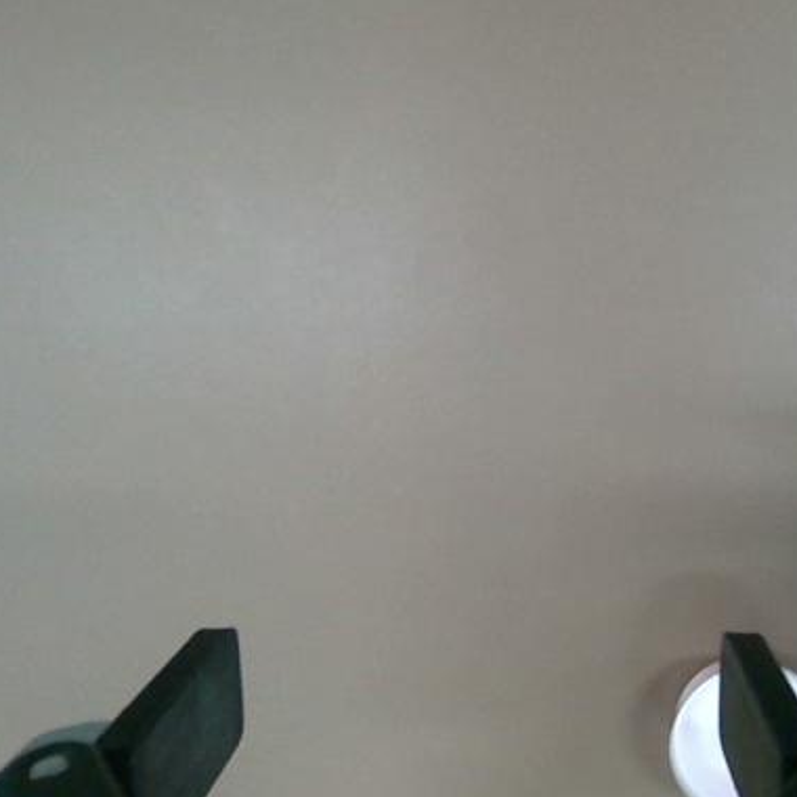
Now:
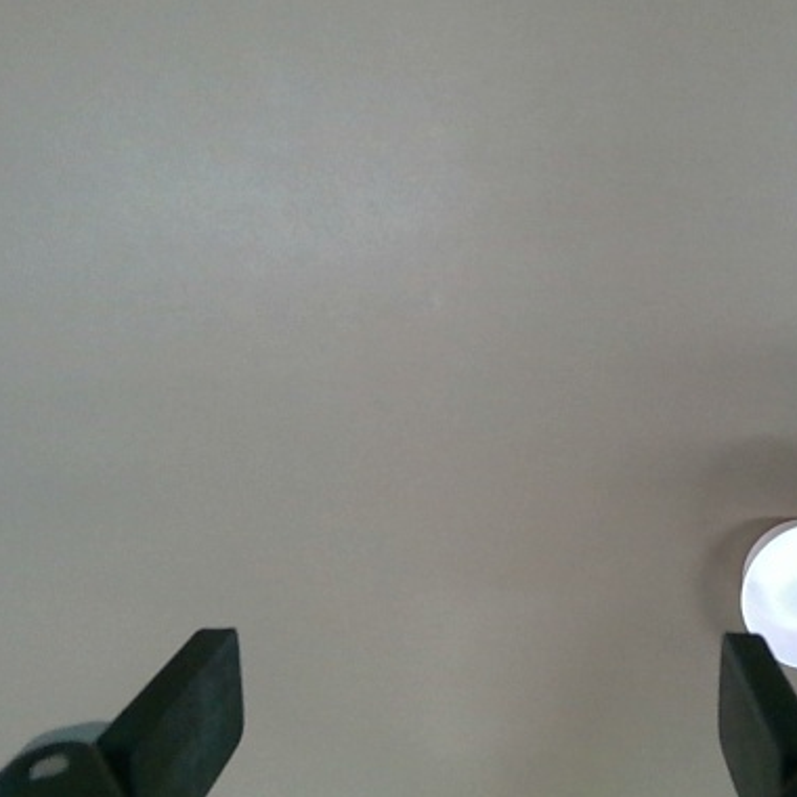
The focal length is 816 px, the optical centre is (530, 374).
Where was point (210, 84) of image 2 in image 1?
[161, 206]
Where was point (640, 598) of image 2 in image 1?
[572, 734]
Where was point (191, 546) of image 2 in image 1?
[112, 667]
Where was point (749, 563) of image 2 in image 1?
[682, 703]
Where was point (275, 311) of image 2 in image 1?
[213, 431]
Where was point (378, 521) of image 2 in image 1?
[307, 647]
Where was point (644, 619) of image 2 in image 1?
[576, 756]
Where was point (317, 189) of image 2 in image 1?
[261, 312]
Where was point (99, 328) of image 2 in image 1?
[32, 441]
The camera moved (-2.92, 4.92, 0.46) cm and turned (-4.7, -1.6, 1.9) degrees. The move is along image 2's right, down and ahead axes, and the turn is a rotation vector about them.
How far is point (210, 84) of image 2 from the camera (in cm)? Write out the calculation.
Match in image 1: (161, 206)
Lens distortion: small
Corrected for the turn = (161, 206) rotated by (4.7, 1.6, -1.9) degrees = (175, 150)
Parallax in y = 150 - 84 = 66 px
Pixels from centre = 150 - 374 = -224 px
Depth = (focal length × move down - pixels from centre × move ahead) / parallax = (816 × 4.92 - (-224) × 0.46) / 66 = (4014.72 - (-103.04)) / 66 = 4117.76 / 66 = 62.4 cm
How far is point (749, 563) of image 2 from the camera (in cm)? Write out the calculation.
Match in image 1: (682, 703)
Lens distortion: small
Corrected for the turn = (682, 703) rotated by (4.7, 1.6, -1.9) degrees = (711, 624)
Parallax in y = 624 - 563 = 61 px
Pixels from centre = 624 - 374 = 250 px
Depth = (focal length × move down - pixels from centre × move ahead) / parallax = (816 × 4.92 - 250 × 0.46) / 61 = (4014.72 - 115) / 61 = 3899.72 / 61 = 63.9 cm
